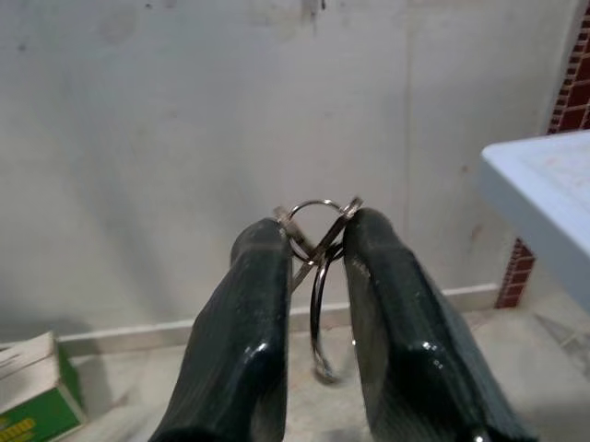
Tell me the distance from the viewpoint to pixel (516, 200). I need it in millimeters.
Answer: about 321 mm
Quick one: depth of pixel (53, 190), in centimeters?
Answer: about 82.1 cm
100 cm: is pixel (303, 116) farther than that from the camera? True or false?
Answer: false
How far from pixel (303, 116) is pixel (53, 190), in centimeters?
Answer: about 57.7 cm
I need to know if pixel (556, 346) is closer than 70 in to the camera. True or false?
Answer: true
